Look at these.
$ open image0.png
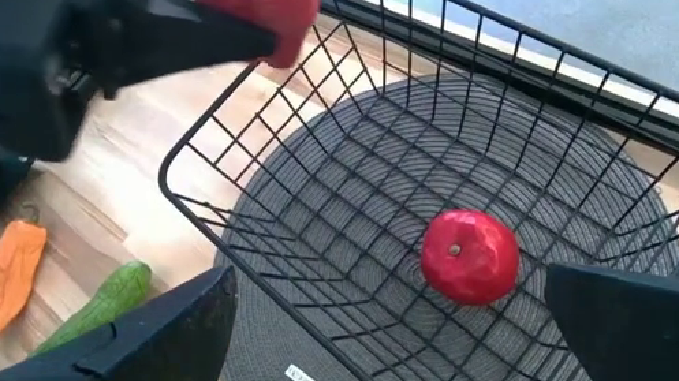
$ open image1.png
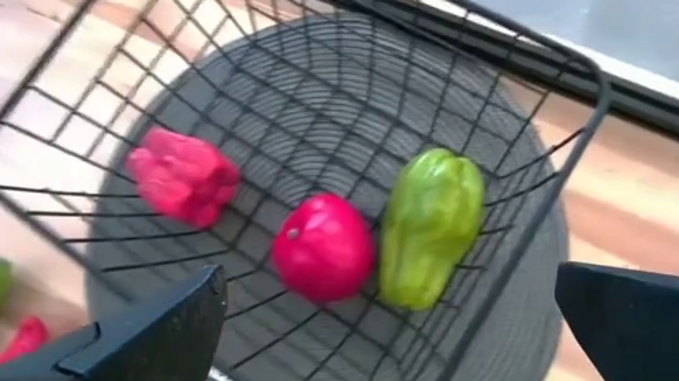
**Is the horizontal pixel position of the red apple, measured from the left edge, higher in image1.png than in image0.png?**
No.

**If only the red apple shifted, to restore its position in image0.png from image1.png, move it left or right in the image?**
Right.

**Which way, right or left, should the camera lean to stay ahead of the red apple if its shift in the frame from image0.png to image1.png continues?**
Left.

